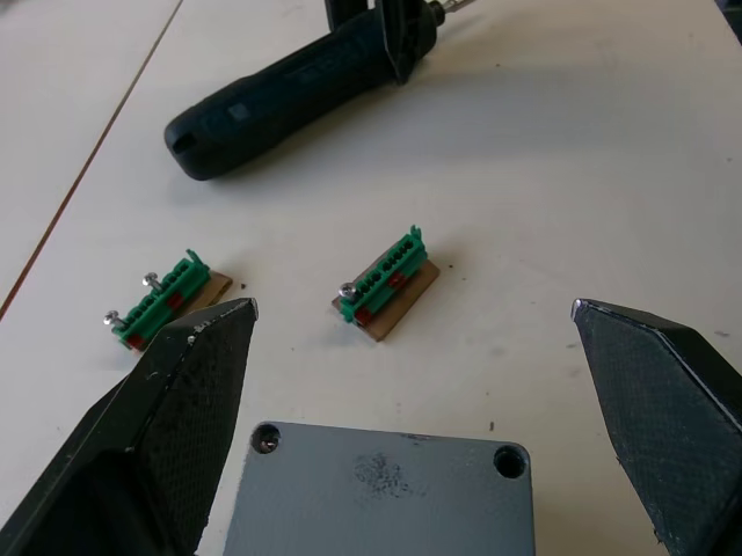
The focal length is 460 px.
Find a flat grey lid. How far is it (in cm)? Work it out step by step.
Pixel: (382, 499)
Endpoints: (238, 488), (531, 488)
Span in the image = 531 - 238 = 293 px
Physical span ≈ 7.1 cm
Depth = focal length * physical span / span in the image = 460 * 7.1 / 293 = 11.1 cm
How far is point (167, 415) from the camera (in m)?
0.062
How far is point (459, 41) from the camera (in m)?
0.293
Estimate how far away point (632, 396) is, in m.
0.080
